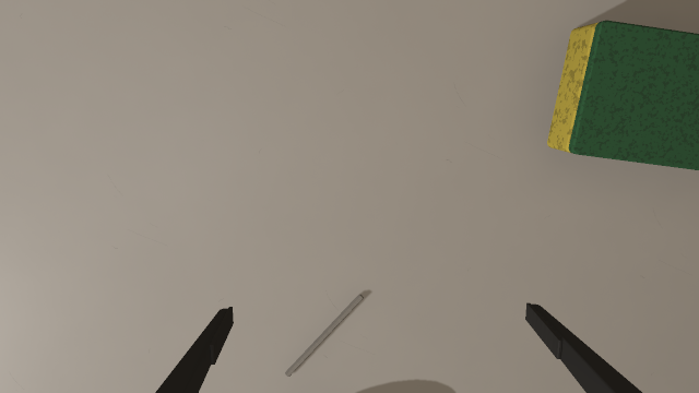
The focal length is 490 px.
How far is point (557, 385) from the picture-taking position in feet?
1.155

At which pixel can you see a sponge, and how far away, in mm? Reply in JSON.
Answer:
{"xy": [629, 95], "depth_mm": 274}

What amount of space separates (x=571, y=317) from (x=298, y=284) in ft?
0.627

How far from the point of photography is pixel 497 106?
309 millimetres

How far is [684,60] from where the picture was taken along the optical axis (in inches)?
10.65

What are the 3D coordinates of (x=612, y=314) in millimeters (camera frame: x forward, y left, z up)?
(342, -183, -83)

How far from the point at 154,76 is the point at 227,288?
143 millimetres

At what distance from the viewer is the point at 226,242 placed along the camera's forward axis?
322 millimetres

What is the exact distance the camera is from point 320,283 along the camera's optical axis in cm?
33.0

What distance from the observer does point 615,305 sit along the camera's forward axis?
0.340 meters

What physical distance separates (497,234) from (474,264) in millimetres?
26

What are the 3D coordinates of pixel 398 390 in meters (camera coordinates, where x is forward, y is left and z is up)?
(0.349, -0.035, -0.138)

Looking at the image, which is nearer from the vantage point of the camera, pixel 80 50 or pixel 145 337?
pixel 80 50

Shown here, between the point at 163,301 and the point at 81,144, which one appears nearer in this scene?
the point at 81,144

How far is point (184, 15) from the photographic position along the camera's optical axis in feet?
0.958

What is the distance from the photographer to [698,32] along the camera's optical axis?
0.303 meters

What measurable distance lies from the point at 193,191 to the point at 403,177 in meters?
0.135
